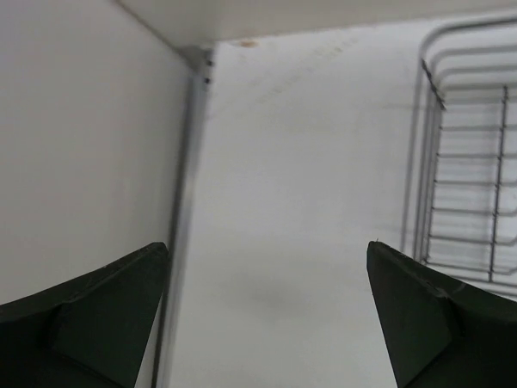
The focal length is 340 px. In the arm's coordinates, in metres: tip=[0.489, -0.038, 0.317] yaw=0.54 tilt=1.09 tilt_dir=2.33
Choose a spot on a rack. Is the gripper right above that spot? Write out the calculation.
Rack: at (483, 120)
Going straight down, the gripper lands at: (366, 257)
Error right in the image ≈ 0.139 m
Error up in the image ≈ 0.151 m
Image right, in the arm's axes = (cos(yaw), sin(yaw)) = (cos(0.54), sin(0.54)) = (0.858, 0.514)
Image up, in the arm's axes = (-sin(yaw), cos(yaw)) = (-0.514, 0.858)
Move = error right × image right + error up × image up = 0.139 × (0.858, 0.514) + 0.151 × (-0.514, 0.858) = (0.042, 0.201) m
Target = tip + move = (0.489, -0.038) + (0.042, 0.201) = (0.531, 0.163) m
Distance to move = √(0.042² + 0.201²) = 0.205 m
Lined up (within 0.02 m)? 0.205 ≥ 0.02, so no
